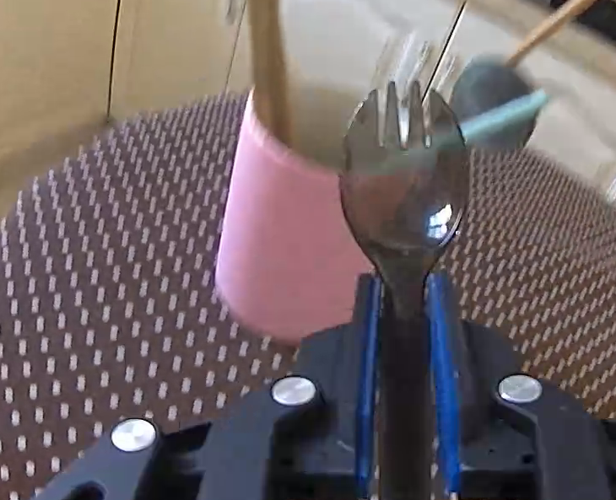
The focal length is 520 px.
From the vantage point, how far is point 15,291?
233 mm

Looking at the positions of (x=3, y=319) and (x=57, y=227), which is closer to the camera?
(x=3, y=319)

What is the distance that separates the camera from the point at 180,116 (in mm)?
376

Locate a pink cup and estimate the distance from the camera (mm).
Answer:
(280,236), 234 mm

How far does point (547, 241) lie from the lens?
0.383m

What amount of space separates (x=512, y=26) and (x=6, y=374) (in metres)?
0.754

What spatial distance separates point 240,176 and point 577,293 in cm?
26.1

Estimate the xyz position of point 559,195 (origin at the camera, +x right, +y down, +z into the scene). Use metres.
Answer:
(0.234, -0.046, 0.441)

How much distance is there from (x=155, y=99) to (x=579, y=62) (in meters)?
0.975

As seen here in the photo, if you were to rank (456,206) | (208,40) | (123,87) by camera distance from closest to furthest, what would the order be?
(456,206), (208,40), (123,87)

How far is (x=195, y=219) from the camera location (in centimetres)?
30.5

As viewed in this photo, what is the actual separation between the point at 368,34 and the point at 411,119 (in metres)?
0.767

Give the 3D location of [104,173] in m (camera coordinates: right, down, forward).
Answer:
(-0.131, -0.044, 0.311)

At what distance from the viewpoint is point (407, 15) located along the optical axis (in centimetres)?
76.2

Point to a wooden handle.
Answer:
(572, 8)

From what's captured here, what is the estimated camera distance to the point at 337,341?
0.355ft

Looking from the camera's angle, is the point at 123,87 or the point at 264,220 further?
the point at 123,87

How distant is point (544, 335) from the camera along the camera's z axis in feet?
1.004

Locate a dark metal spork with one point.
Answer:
(404,177)

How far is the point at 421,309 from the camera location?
12.1 cm
